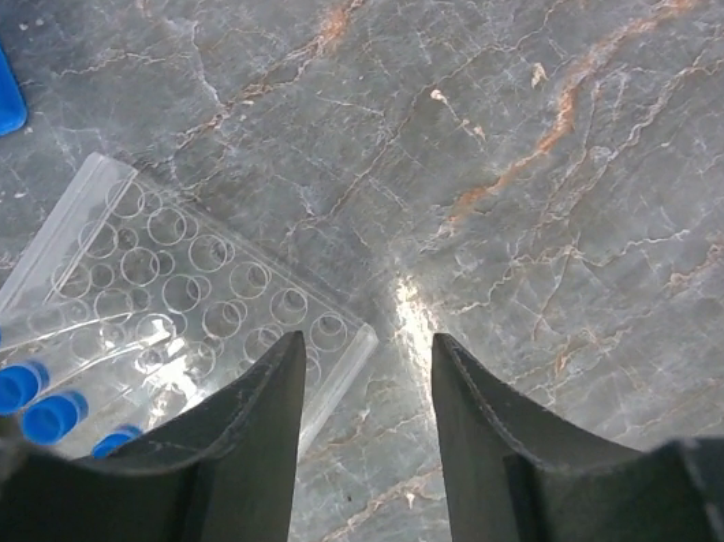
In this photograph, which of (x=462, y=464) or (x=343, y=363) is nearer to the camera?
(x=462, y=464)

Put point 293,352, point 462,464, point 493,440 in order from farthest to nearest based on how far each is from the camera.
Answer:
point 293,352 → point 462,464 → point 493,440

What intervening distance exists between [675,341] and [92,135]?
287 mm

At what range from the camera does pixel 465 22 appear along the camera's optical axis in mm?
242

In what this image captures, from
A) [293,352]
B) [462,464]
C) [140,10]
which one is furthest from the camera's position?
[140,10]

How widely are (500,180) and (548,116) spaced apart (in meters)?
0.038

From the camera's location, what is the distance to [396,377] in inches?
9.73

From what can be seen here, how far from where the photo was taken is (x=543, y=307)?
24.8 centimetres

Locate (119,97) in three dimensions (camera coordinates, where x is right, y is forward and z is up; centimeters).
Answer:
(-10.8, 23.8, 7.7)

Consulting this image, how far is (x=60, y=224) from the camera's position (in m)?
0.239

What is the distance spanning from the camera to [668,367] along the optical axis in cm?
25.2

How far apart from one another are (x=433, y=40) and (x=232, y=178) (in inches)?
4.36

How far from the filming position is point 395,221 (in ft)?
0.802

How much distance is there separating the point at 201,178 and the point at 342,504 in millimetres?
163

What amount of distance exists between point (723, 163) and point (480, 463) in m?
0.243

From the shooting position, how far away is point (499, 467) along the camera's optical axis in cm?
6.8

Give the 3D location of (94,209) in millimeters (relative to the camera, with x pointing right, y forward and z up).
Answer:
(-119, 239, 27)

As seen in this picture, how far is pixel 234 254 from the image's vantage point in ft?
0.795

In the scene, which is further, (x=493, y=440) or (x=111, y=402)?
(x=111, y=402)

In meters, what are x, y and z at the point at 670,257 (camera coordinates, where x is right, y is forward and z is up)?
(0.147, 0.250, 0.006)

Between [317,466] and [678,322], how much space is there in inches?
7.28

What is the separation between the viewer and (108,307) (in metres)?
0.241
